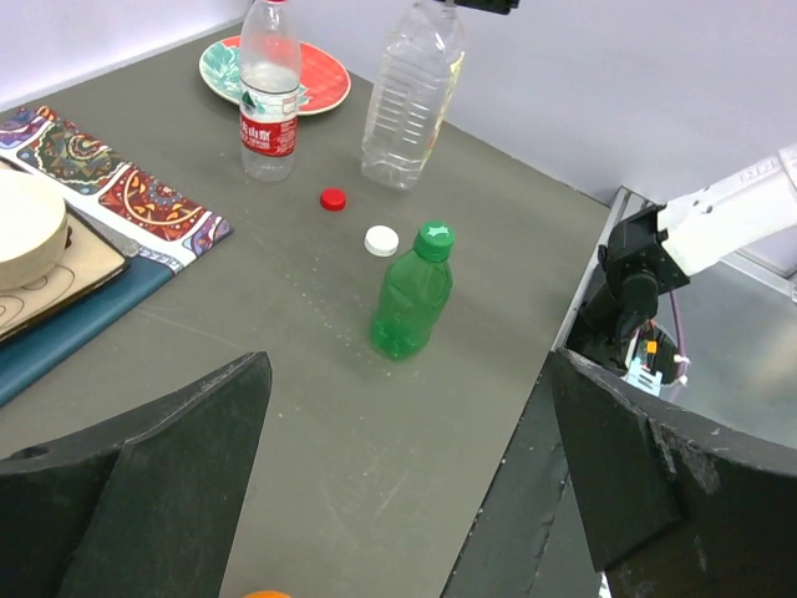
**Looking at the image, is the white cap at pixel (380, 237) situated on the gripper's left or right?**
left

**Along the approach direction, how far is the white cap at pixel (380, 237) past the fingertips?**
35.2 cm

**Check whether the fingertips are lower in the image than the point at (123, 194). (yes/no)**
yes

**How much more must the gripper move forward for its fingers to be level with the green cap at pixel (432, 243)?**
19.9 cm

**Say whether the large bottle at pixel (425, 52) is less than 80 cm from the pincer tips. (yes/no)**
yes

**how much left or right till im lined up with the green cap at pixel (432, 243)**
1.9 cm to the right

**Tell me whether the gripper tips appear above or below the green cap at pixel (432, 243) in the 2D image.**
below

